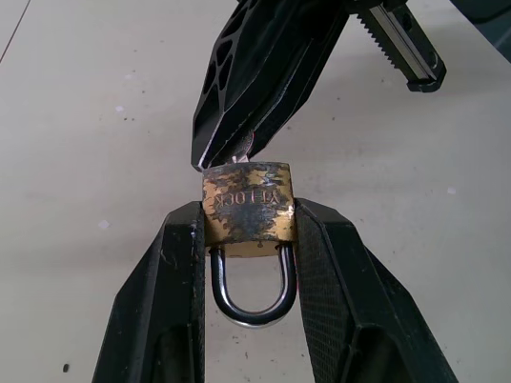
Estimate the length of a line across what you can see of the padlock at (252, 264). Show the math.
Physical size ~ 4.2 cm
Edge pixels: (246, 162), (256, 326)
Apparent size = sqrt((256 - 246)**2 + (326 - 162)**2) = 164 px
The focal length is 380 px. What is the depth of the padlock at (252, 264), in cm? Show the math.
Distance = focal length * physical size / apparent size = 380 * 4.2 / 164 = 9.7 cm
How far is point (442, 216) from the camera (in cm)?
18.8
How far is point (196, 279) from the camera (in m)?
0.068
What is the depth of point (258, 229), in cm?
9.3
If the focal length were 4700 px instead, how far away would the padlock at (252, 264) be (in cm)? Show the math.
Distance = focal length * physical size / apparent size = 4700 * 4.2 / 164 = 120.4 cm
